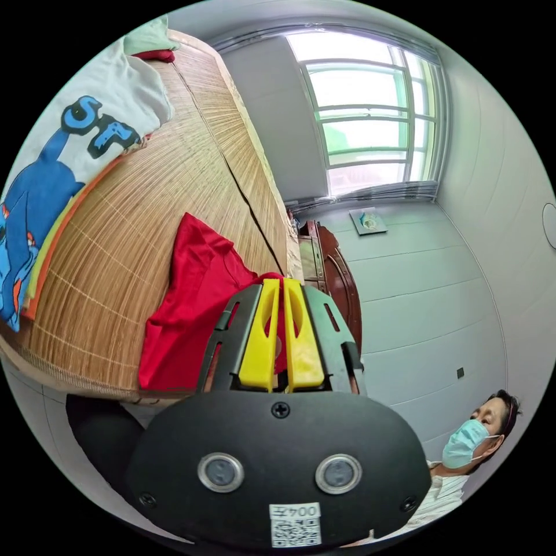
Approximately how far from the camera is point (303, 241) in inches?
97.71

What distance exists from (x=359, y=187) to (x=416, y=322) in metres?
2.573

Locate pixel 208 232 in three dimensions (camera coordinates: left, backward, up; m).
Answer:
(0.224, -0.471, 0.157)

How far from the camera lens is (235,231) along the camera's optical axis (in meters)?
0.718

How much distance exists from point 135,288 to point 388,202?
12.521 feet

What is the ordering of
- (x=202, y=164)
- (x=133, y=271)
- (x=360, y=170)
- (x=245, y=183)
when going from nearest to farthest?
(x=133, y=271) → (x=202, y=164) → (x=245, y=183) → (x=360, y=170)

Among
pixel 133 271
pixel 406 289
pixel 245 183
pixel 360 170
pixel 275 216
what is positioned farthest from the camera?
pixel 360 170

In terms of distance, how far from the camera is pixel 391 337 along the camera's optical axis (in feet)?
5.585

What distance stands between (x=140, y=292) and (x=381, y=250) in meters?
2.852

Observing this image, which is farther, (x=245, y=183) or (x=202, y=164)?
(x=245, y=183)

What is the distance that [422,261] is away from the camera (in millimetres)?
1972

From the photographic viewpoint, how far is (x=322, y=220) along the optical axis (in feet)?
9.651

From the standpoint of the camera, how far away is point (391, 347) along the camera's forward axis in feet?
5.388

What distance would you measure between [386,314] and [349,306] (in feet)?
1.744

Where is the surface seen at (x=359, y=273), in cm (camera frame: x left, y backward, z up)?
(-119.3, -225.6, 13.5)

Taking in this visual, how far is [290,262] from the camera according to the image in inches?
73.91

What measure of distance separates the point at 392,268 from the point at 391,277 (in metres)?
0.164

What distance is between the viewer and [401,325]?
67.85 inches

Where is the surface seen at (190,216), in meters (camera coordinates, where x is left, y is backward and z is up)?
(0.256, -0.408, 0.191)

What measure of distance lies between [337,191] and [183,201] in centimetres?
318.7

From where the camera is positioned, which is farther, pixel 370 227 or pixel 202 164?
pixel 370 227

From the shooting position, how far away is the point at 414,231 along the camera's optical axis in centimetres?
223.5

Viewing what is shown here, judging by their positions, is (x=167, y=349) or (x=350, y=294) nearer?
(x=167, y=349)
